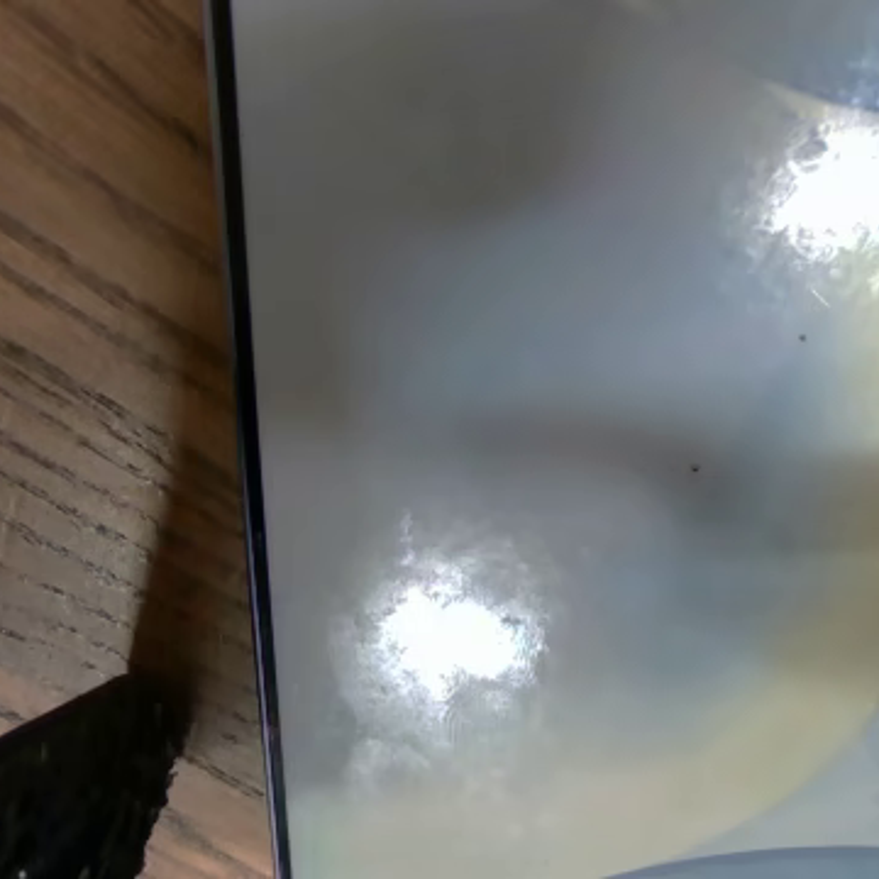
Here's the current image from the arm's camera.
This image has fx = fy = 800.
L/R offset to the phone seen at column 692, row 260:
1.4 cm to the right
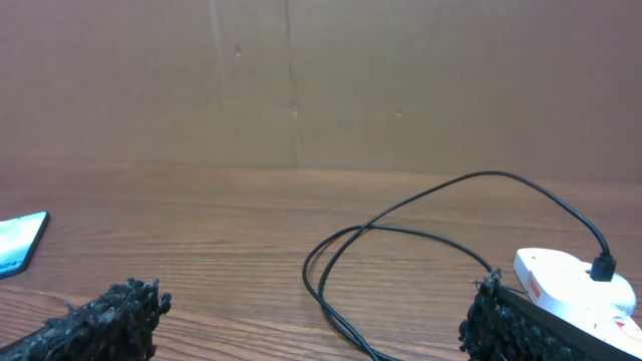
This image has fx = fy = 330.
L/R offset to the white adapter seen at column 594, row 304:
21.5 cm to the right
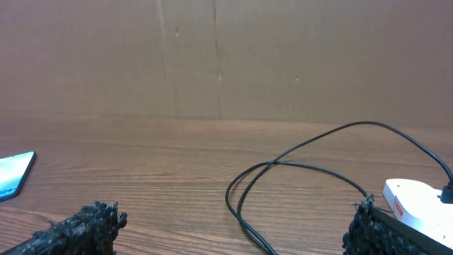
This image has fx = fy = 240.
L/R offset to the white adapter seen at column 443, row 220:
21.5 cm to the right
